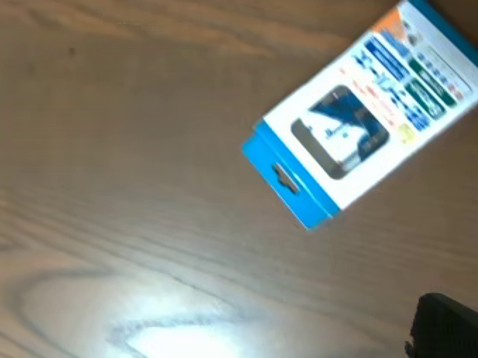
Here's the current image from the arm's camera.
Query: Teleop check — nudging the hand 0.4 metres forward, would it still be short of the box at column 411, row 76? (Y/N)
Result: N
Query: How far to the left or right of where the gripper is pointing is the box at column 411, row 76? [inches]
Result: 5.3 right
